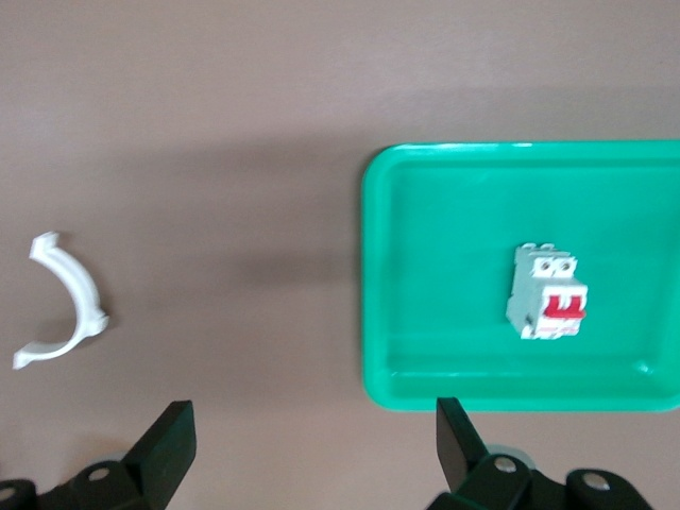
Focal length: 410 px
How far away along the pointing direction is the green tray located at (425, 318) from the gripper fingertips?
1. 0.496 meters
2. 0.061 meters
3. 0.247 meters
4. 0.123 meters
3. 0.247 meters
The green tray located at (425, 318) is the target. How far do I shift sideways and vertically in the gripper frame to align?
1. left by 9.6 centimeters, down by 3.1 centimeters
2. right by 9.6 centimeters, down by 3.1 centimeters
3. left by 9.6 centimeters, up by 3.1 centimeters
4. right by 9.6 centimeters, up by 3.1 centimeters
2. right by 9.6 centimeters, down by 3.1 centimeters
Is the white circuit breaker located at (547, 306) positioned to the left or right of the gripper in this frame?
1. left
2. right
2. right
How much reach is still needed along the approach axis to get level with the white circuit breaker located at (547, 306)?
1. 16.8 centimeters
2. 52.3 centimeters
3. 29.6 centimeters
1. 16.8 centimeters
